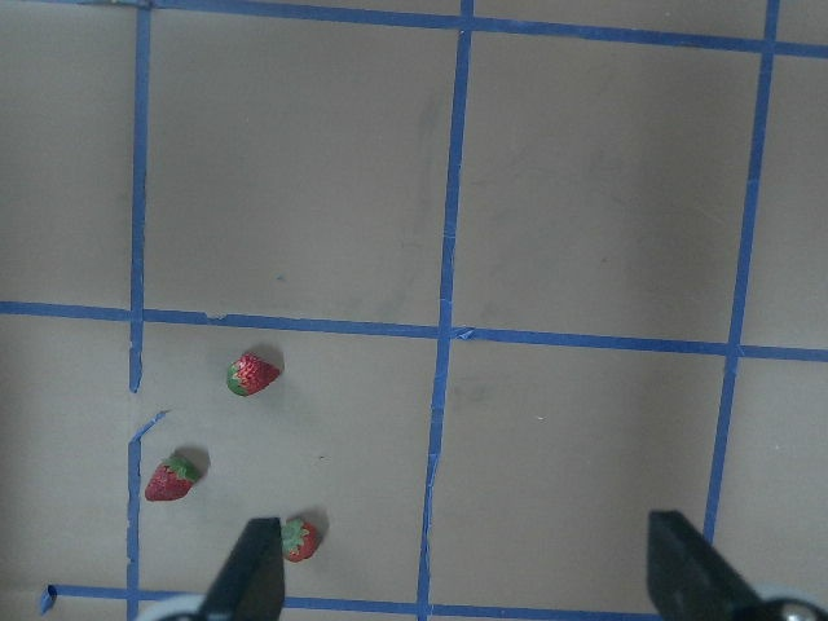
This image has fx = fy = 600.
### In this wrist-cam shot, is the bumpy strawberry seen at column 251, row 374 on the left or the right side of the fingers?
left

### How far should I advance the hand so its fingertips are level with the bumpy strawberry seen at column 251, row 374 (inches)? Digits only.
11.5

